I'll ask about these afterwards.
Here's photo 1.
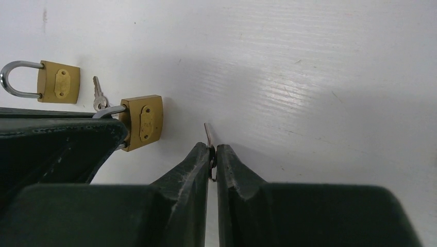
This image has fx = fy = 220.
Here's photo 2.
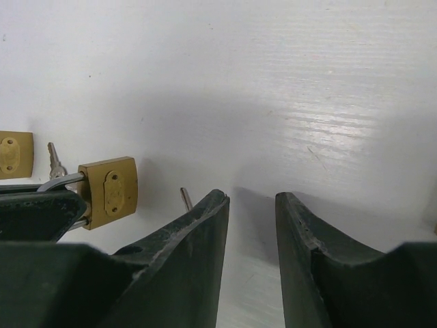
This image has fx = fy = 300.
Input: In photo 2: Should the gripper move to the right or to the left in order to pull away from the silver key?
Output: Right
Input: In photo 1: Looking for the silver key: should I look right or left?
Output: Left
